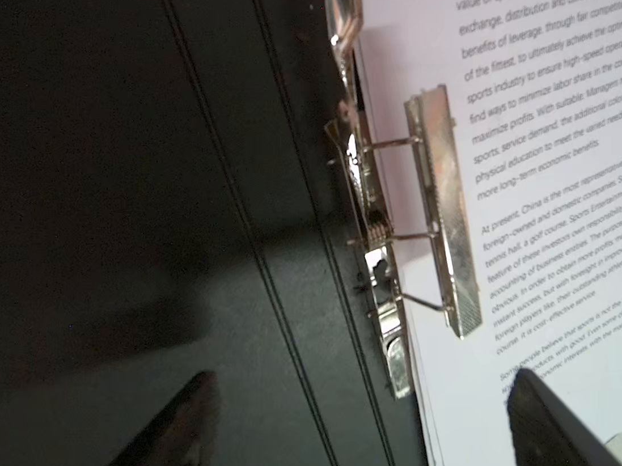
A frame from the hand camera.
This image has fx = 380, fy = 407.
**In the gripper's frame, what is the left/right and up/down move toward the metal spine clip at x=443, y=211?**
Right: 2.5 centimeters, up: 3.5 centimeters

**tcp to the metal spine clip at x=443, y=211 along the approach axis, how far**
2.7 centimeters

